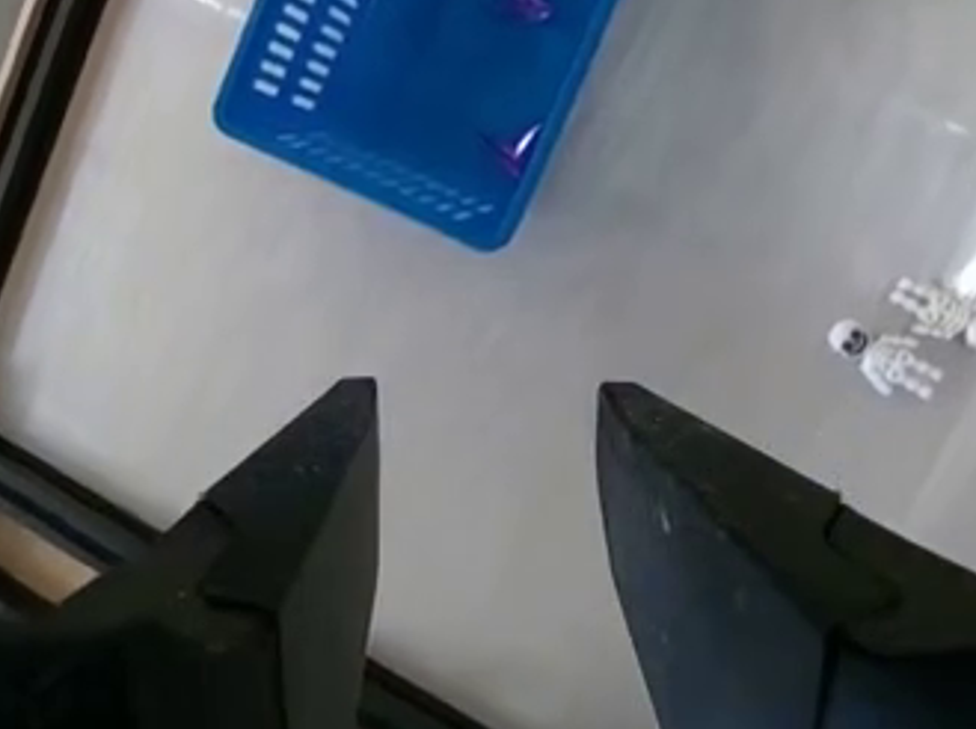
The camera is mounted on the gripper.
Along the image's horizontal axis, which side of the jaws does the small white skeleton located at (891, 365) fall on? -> right
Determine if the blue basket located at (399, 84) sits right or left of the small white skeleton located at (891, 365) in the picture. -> left
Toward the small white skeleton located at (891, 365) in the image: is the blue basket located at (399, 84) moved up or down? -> down
